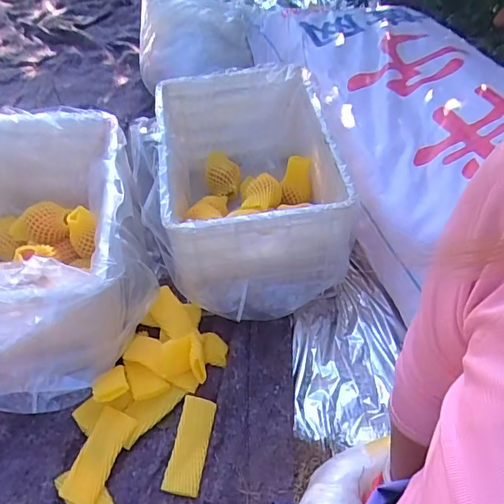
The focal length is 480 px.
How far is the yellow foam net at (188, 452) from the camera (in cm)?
82.0
